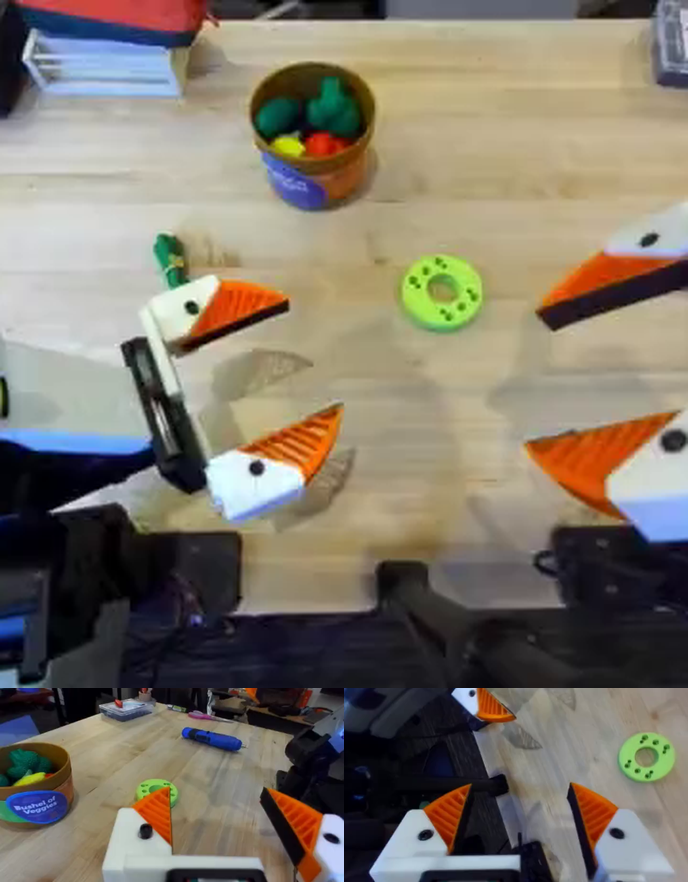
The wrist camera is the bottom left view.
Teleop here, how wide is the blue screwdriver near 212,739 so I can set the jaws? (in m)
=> 0.044 meters.
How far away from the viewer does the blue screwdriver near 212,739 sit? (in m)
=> 0.649 meters.
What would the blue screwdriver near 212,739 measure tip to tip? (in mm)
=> 207 millimeters.
